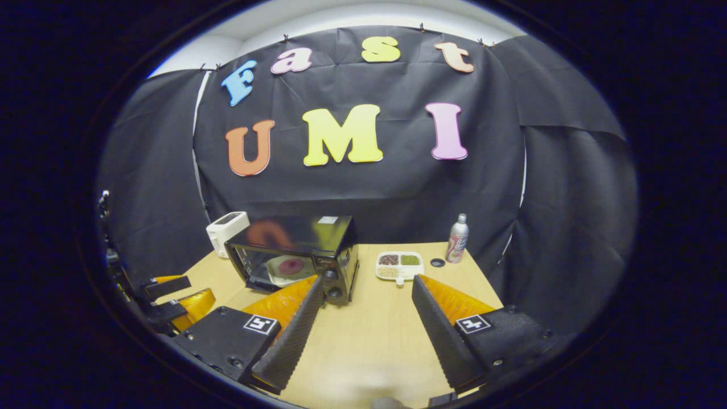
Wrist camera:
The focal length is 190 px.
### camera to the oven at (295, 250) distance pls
36.6 centimeters.

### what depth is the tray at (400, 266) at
55.9 centimeters.

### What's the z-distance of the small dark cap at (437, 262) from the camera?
57.6 centimeters.

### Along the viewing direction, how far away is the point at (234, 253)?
38.8 centimeters.

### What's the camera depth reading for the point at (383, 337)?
30.8 centimeters.

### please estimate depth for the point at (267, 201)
77.2 centimeters.

